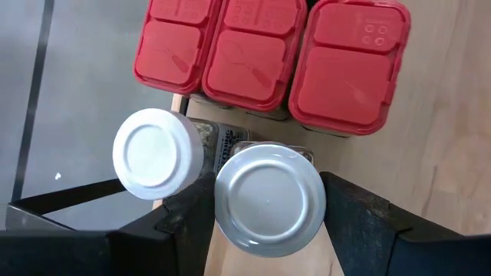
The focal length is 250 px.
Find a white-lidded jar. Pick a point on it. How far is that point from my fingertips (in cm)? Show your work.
Where the fingertips would meet: pixel (270, 183), depth ~ 11.0 cm
White-lidded jar: pixel (270, 192), depth ~ 9.2 cm
Ahead = object depth - fingertip depth = 9.2 - 11.0 = -1.8 cm
Right of the fingertips ~ -0.2 cm
Down from the fingertips ~ 0.0 cm
Total distance = sqrt(ahead**2 + right**2 + down**2) = sqrt((-1.8)**2 + (-0.2)**2 + 0.0**2) = 1.8 cm
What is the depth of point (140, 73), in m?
0.151
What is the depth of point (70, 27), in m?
1.226
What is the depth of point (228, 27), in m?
0.134
